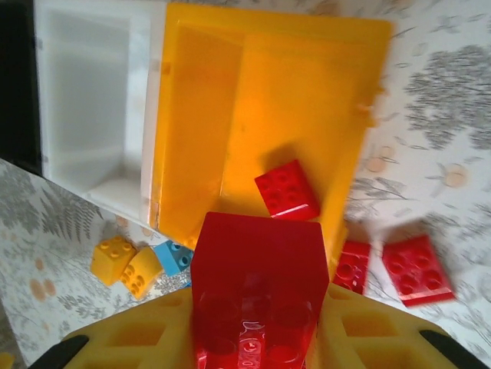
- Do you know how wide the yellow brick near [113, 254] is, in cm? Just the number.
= 4.9
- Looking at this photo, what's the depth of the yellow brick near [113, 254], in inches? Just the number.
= 12.6
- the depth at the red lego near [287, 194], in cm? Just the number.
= 21.9
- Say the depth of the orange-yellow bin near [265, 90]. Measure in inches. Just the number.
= 9.1
